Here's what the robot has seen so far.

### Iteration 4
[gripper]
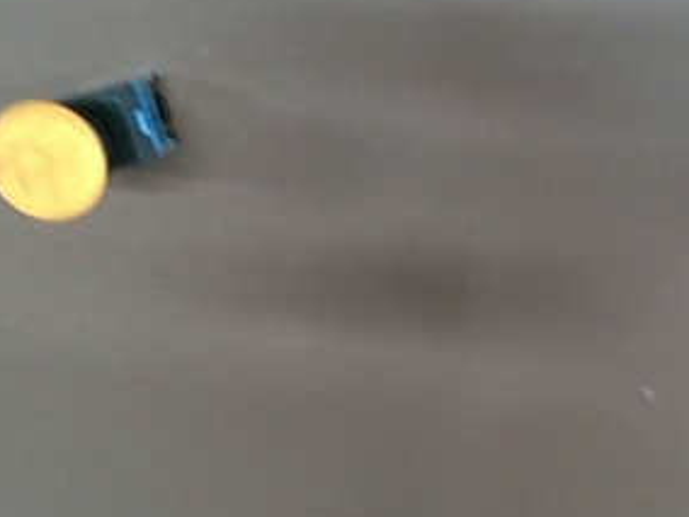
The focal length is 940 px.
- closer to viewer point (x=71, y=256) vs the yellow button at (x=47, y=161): the yellow button at (x=47, y=161)
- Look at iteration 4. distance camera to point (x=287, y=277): 39.6 centimetres

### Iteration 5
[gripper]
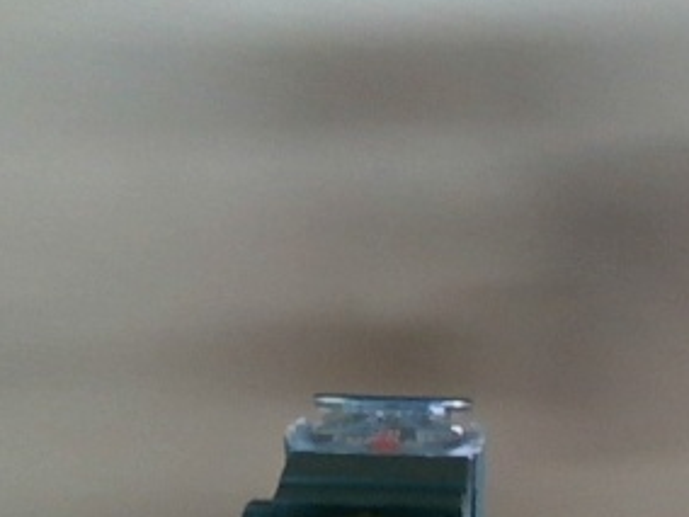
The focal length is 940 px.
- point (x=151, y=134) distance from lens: 30.6 centimetres
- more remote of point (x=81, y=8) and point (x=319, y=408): point (x=81, y=8)
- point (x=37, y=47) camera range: 30.1 centimetres
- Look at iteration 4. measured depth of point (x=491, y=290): 38.7 centimetres
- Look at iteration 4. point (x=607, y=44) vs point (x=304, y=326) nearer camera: point (x=607, y=44)
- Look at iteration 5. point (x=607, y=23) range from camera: 28.7 centimetres
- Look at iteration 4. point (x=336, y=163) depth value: 37.7 centimetres
